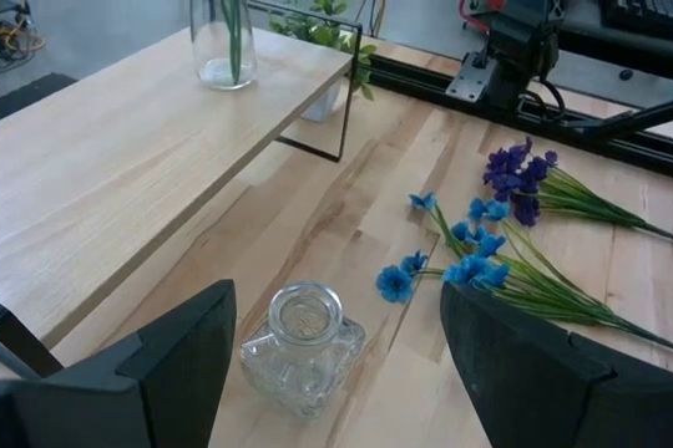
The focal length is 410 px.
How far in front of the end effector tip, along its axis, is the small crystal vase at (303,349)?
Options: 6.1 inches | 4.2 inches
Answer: 4.2 inches
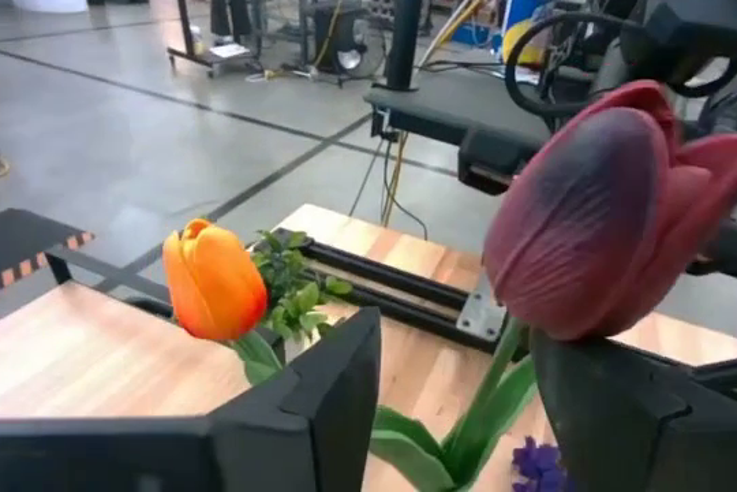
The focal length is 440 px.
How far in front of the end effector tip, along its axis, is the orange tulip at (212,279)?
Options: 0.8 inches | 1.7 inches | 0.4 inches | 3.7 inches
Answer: 1.7 inches
